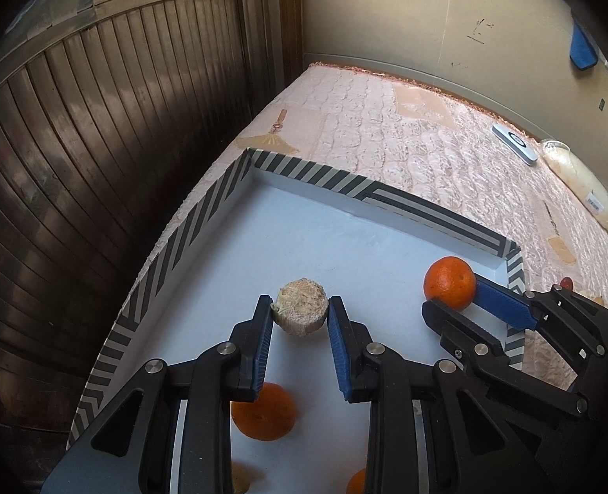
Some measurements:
In this image, the depth of the surface at (142,264) is roughly 288 mm.
Weighing the surface at (181,90) against the surface at (219,306) for camera distance, the nearer is the surface at (219,306).
Relative to the camera, the surface at (287,73) sits at a depth of 510 mm.
Taking depth into account, the surface at (219,306) and the surface at (385,414) are 118 mm apart.
From the viewpoint of this photo, the surface at (385,414) is 51 mm away.
Of the surface at (291,41) and the surface at (217,310), the one in front from the camera's view is the surface at (217,310).
The distance of the surface at (142,264) from the surface at (287,73) is about 558 mm.
